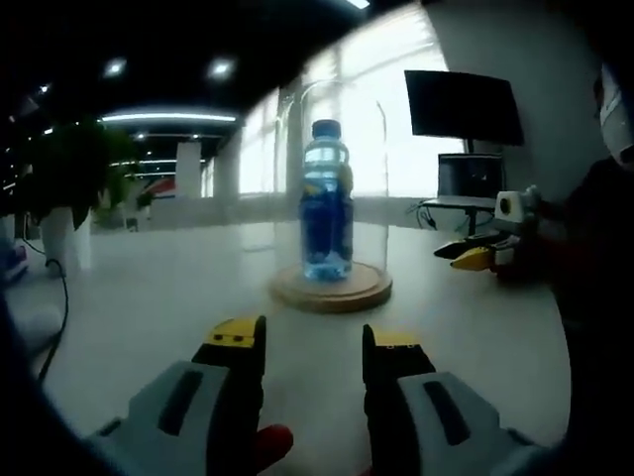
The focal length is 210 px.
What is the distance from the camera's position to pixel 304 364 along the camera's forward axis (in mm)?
136

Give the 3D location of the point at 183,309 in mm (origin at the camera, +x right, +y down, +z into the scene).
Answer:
(-163, 93, 196)

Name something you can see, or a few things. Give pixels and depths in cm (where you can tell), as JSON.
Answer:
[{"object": "potted plant", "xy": [59, 169]}, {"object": "blue Mizone bottle", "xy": [327, 203], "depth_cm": 25.2}, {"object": "dark monitor", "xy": [464, 104], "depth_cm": 71.6}, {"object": "black cable", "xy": [65, 298]}, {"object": "clear glass dome cover", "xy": [337, 109]}]

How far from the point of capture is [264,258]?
449 millimetres

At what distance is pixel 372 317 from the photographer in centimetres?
20.4

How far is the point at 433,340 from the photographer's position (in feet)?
0.50

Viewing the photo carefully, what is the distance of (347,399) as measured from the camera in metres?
0.10

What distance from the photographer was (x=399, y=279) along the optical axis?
316 mm

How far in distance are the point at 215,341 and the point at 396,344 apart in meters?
0.08

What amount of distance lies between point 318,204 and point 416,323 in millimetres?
176

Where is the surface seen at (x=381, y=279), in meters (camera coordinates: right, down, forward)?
(0.082, 0.066, 0.274)

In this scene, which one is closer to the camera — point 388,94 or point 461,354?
point 461,354

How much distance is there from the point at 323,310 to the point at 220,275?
208 mm

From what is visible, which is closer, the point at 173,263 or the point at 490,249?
the point at 490,249

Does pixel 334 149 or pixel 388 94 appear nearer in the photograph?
pixel 334 149

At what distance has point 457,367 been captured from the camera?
0.11m

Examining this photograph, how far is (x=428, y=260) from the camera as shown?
1.383ft

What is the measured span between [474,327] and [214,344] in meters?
0.22
